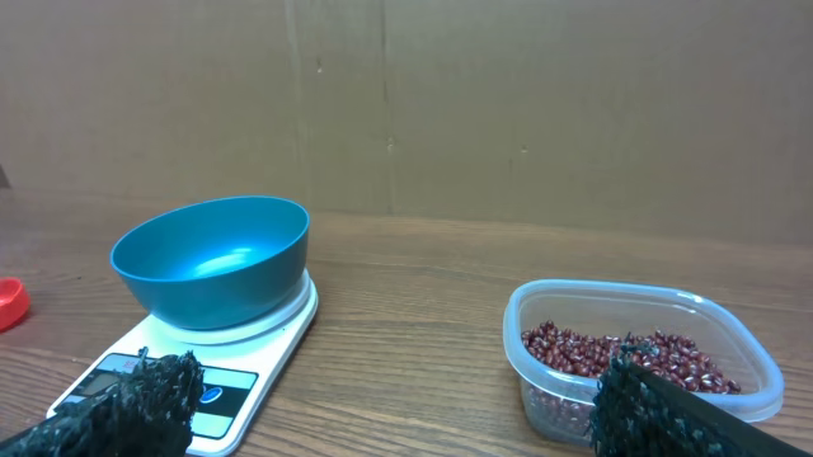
Would the hand remain short of the empty blue bowl at [214, 260] following a 13 centimetres forward move along its axis?
A) Yes
B) No
Answer: A
Does the end effector need a leftward or rightward shift to align with the white scale at [216, 362]?
A) right
B) left
Answer: B
What forward distance along the approach axis separates the fingertips from the white scale at [216, 362]?
A) 18 centimetres
B) 36 centimetres
C) 70 centimetres
Answer: A
My fingers vs the empty blue bowl at [214, 260]: how far apart, left to right?
A) 20 centimetres to the right
B) 20 centimetres to the left
Answer: B
